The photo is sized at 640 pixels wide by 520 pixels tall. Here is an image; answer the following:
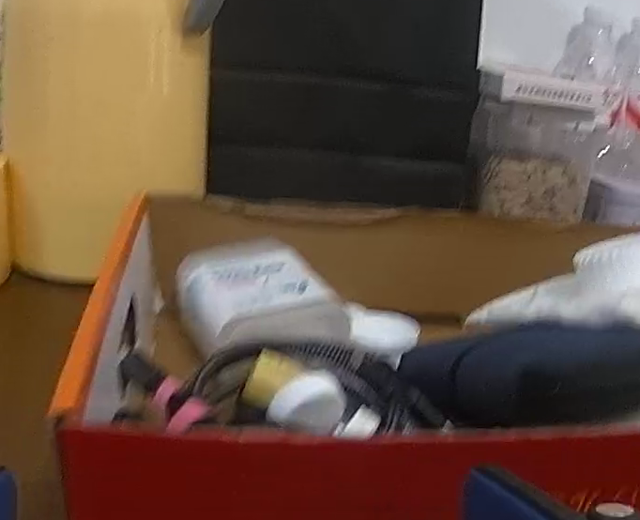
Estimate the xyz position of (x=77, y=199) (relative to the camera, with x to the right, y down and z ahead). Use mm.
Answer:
(-146, -38, 408)

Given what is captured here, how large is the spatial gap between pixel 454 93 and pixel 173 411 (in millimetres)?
406

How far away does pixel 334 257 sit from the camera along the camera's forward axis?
0.395 metres

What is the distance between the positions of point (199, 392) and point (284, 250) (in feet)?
0.392

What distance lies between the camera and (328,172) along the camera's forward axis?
57.5 centimetres

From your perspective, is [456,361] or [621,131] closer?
[456,361]

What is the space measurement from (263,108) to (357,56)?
87mm

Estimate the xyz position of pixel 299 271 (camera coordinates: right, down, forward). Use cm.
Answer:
(-1.0, 0.6, 34.3)

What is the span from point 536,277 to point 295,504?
0.930ft

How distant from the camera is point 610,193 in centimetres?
60.5

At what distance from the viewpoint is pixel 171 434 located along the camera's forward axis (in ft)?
0.532

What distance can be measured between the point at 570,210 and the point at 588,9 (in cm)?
22.1

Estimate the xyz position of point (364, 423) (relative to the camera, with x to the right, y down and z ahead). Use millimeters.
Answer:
(17, 60, 255)

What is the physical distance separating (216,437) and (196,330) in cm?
17.4

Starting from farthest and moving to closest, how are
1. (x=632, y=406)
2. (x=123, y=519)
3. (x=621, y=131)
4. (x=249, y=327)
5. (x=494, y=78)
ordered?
1. (x=621, y=131)
2. (x=494, y=78)
3. (x=249, y=327)
4. (x=632, y=406)
5. (x=123, y=519)

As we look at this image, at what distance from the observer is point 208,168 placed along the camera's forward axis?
56.3cm

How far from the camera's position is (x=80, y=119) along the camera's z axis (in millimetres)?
395

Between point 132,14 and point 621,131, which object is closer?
point 132,14

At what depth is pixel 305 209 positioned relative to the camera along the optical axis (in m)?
0.387

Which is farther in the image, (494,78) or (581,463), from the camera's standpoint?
(494,78)

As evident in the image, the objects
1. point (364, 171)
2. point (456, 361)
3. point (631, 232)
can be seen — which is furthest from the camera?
point (364, 171)

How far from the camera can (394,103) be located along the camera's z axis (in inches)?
22.23

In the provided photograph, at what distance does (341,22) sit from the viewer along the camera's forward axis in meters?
0.544
